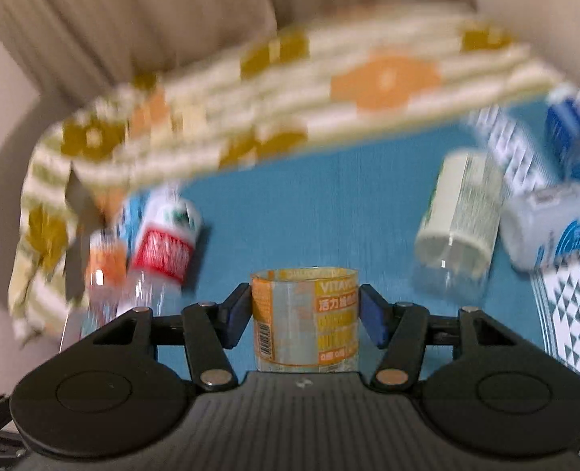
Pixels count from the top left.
### From this vantage point, how far off is point (174,331)?
A: 6 cm
B: 9 cm
B

### How much distance separates the camera from point (328,190)?
A: 31 cm
B: 4 cm
C: 8 cm
D: 16 cm
A

### Of point (476,180) and point (151,23), which lies nearer to the camera?
A: point (151,23)
B: point (476,180)
B

### Less than 200 cm from the camera: is that where point (356,9) is?
A: No
B: Yes
B

### Which is further off, point (436,241) or point (360,410)?
A: point (360,410)
B: point (436,241)
B

### Checking: how far is point (436,241) from point (328,190)?
A: 14 cm
B: 9 cm
A

